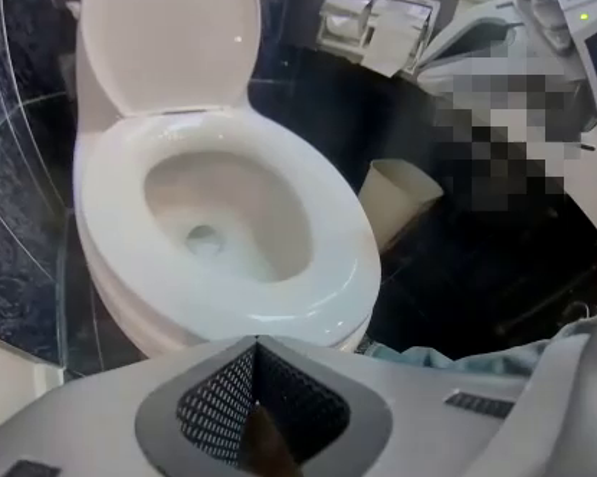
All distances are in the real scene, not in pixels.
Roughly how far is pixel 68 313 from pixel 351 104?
1.223 m

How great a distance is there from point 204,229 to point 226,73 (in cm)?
35.5

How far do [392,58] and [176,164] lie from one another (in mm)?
510

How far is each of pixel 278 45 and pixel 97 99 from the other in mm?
626

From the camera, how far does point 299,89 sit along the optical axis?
0.791 metres

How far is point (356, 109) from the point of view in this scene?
0.817 meters

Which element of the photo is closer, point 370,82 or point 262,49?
point 262,49

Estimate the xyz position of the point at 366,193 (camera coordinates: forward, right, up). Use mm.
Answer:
(704, 223, 145)

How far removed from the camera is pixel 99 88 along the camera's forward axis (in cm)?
23.0

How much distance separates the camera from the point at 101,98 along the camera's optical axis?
248 mm

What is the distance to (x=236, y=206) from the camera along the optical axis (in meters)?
0.457

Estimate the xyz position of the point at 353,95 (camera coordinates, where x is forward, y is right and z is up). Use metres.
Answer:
(0.787, 0.241, 0.570)

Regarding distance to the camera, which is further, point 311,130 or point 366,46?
point 311,130

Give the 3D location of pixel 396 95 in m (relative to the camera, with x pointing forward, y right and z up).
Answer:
(0.684, 0.371, 0.501)

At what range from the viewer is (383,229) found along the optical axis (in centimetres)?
71.4

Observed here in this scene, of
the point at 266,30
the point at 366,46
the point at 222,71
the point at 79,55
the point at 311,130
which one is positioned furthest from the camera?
the point at 311,130

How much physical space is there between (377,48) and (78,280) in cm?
101.8

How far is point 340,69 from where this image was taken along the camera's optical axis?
2.427 ft

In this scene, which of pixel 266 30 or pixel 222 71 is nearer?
pixel 222 71

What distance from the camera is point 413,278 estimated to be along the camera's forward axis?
2.735 ft

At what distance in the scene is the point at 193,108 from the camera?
356 millimetres

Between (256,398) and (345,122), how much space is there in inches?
39.41

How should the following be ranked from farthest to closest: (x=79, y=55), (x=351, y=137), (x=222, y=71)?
(x=351, y=137)
(x=222, y=71)
(x=79, y=55)
